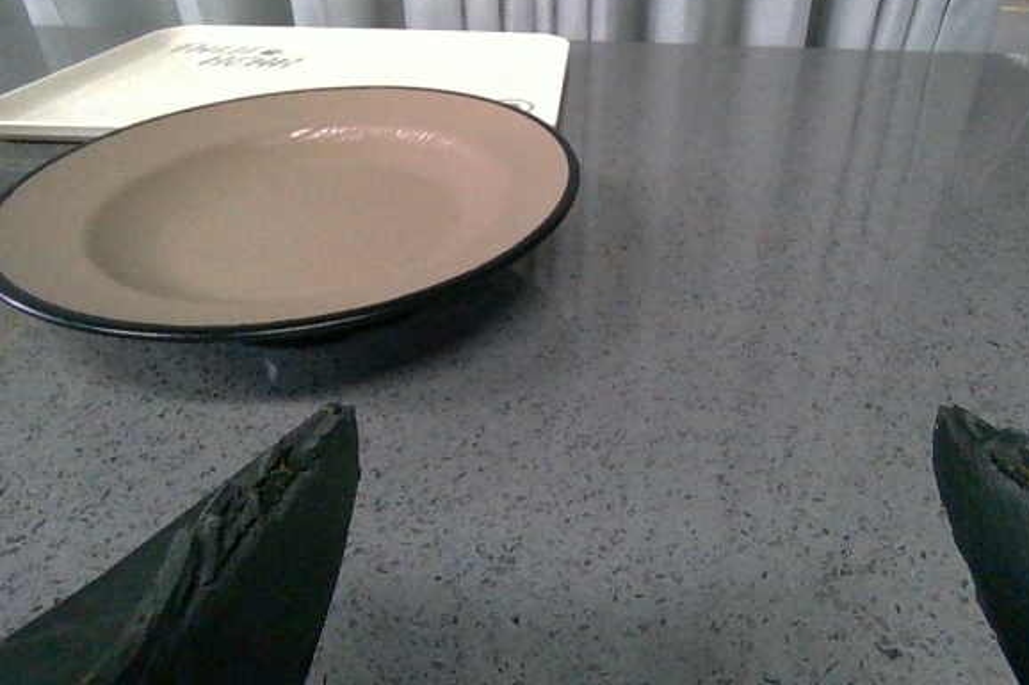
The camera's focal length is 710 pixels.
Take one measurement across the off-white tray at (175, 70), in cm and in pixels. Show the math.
Real span ≈ 40.0 cm
Edges: (26, 86), (565, 70)
Span in the image = √((565 - 26)² + (86 - 70)²) = 539 px
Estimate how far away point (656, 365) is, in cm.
26.5
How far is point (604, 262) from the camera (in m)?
0.333
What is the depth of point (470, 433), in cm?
23.2
